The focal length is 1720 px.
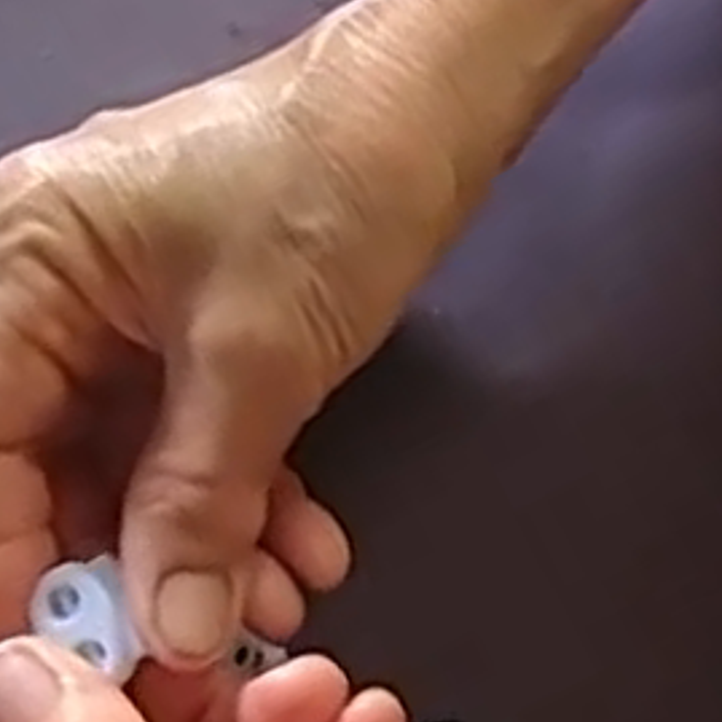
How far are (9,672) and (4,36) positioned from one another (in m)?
0.136

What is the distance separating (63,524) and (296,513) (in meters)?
0.040

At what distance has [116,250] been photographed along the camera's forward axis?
27.1 centimetres

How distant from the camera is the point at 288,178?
26.7 cm

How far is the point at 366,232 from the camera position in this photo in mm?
269

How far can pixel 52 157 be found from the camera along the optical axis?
275 mm

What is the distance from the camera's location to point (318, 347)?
272 millimetres

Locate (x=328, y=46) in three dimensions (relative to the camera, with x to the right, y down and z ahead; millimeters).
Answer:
(-5, -50, 274)

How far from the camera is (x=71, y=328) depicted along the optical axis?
275 millimetres

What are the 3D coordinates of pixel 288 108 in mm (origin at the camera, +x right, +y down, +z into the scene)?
(-11, -40, 271)

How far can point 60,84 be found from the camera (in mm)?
346

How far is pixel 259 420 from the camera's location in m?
0.272

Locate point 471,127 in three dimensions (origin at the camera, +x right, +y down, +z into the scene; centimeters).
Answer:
(1.8, -3.8, 27.5)

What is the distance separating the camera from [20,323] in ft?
0.893
